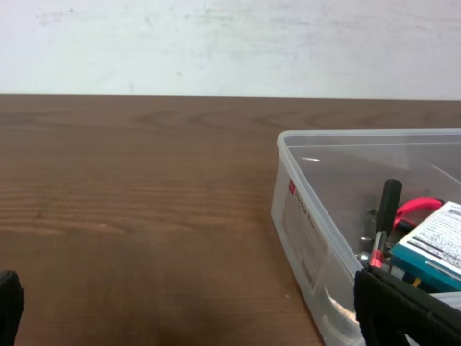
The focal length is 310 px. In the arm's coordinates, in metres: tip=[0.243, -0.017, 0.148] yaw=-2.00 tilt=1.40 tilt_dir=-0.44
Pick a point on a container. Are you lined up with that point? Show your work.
Container: pixel (337, 162)
Spot straight below the gripper: below the picture
Error right in the picture ≈ 0.153 m
Error up in the picture ≈ 0.221 m
Picture right, in the arm's axes = (cos(yaw), sin(yaw)) = (cos(-2.00), sin(-2.00)) = (-0.416, -0.909)
Picture up, in the arm's axes = (-sin(yaw), cos(yaw)) = (0.909, -0.416)
Move = error right × picture right + error up × picture up = 0.153 × (-0.416, -0.909) + 0.221 × (0.909, -0.416) = (0.137, -0.231) m
Target = tip + move = (0.243, -0.017) + (0.137, -0.231) = (0.380, -0.248) m
Distance to move = √(0.137² + (-0.231)²) = 0.269 m
Lined up (within 0.02 m)? 0.269 ≥ 0.02, so no
